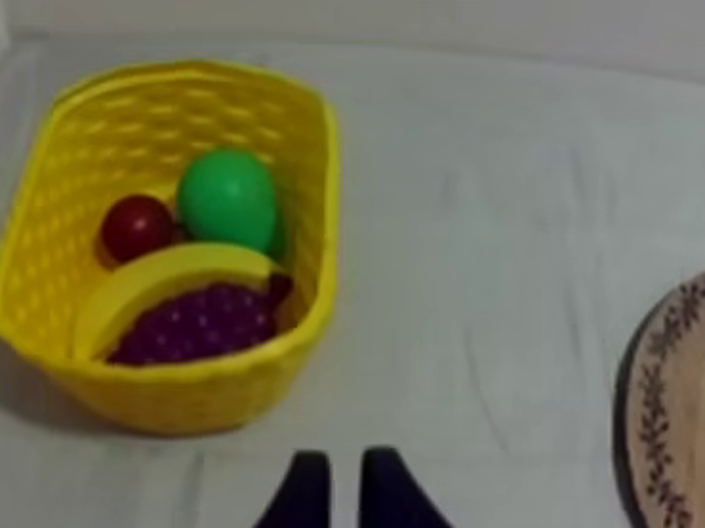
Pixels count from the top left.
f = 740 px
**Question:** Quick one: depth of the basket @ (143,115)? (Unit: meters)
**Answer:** The depth is 0.474m.

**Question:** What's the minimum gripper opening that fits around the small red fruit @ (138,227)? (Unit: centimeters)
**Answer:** My estimate is 4.8cm.

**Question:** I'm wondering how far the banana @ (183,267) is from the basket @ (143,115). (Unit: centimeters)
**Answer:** Approximately 11.2cm.

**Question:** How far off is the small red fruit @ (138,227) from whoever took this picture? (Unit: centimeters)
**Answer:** I'd say 45.0cm.

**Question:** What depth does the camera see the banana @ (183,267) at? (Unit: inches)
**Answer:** It's 17.4in away.

